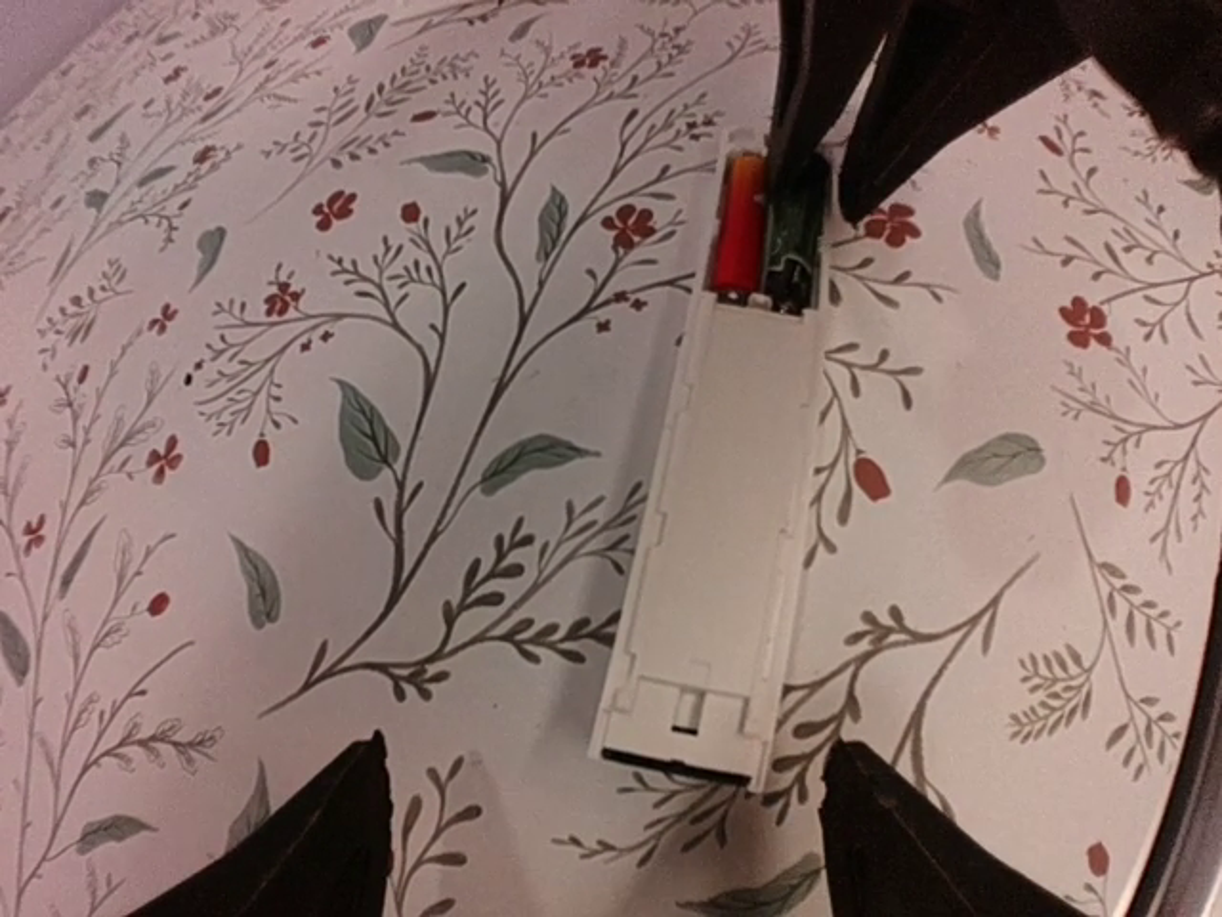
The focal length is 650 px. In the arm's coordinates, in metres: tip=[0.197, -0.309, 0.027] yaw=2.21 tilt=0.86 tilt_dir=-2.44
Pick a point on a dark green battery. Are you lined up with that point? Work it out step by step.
Dark green battery: pixel (799, 201)
Where the gripper would land, going straight down: (609, 776)
Error right in the image: about 0.044 m
Error up in the image: about 0.116 m
Image right, in the arm's axes = (cos(yaw), sin(yaw)) = (cos(2.21), sin(2.21)) = (-0.597, 0.803)
Image up, in the arm's axes = (-sin(yaw), cos(yaw)) = (-0.803, -0.597)
Move = error right * image right + error up * image up = 0.044 * (-0.597, 0.803) + 0.116 * (-0.803, -0.597) = (-0.119, -0.034) m
New position = tip + move = (0.197, -0.309) + (-0.119, -0.034) = (0.078, -0.343) m
Length of the move = sqrt((-0.119)^2 + (-0.034)^2) = 0.124 m
Lined up (within 0.02 m)? 0.124 >= 0.02, so no
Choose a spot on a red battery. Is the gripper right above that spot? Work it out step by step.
Red battery: pixel (745, 214)
Where the gripper would land, going straight down: (609, 776)
Error right in the image: about 0.031 m
Error up in the image: about 0.114 m
Image right, in the arm's axes = (cos(yaw), sin(yaw)) = (cos(2.21), sin(2.21)) = (-0.597, 0.803)
Image up, in the arm's axes = (-sin(yaw), cos(yaw)) = (-0.803, -0.597)
Move = error right * image right + error up * image up = 0.031 * (-0.597, 0.803) + 0.114 * (-0.803, -0.597) = (-0.110, -0.043) m
New position = tip + move = (0.197, -0.309) + (-0.110, -0.043) = (0.087, -0.352) m
Length of the move = sqrt((-0.110)^2 + (-0.043)^2) = 0.118 m
Lined up (within 0.02 m)? 0.118 >= 0.02, so no
